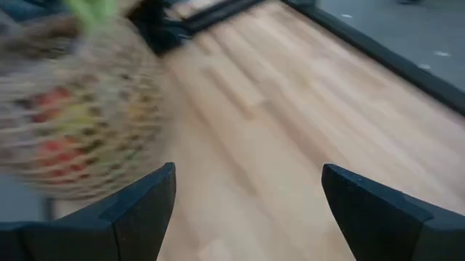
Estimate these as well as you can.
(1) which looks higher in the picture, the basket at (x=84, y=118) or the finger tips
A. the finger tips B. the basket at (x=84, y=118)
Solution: B
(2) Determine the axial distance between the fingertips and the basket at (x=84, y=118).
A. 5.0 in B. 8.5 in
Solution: B
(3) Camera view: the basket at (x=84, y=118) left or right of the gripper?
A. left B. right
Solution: A
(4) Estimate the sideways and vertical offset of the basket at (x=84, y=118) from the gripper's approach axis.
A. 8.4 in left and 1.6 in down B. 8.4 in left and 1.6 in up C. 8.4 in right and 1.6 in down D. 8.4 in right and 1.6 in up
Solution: A
